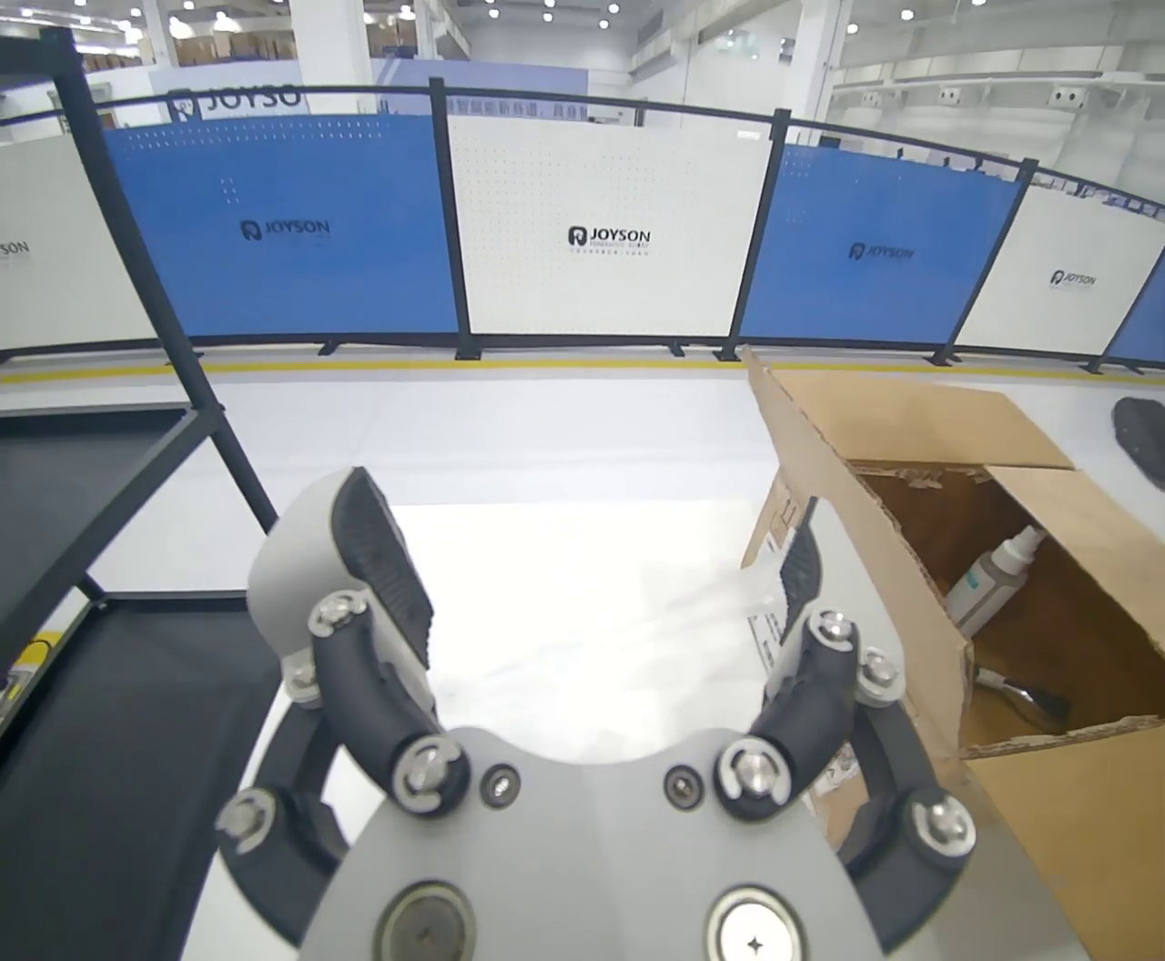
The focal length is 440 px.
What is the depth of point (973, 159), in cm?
201.8
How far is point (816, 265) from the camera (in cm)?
230.7
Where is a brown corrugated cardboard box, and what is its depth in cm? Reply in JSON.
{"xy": [928, 475], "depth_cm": 37.8}
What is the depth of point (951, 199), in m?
2.12
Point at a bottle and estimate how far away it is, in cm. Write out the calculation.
Location: (997, 575)
Opposite edges: (979, 559), (1014, 592)
Apparent span = sqrt((1014 - 979)**2 + (592 - 559)**2) = 48 px
Actual span ~ 3.9 cm
Distance = focal length * actual span / apparent span = 440 * 3.9 / 48 = 35.8 cm
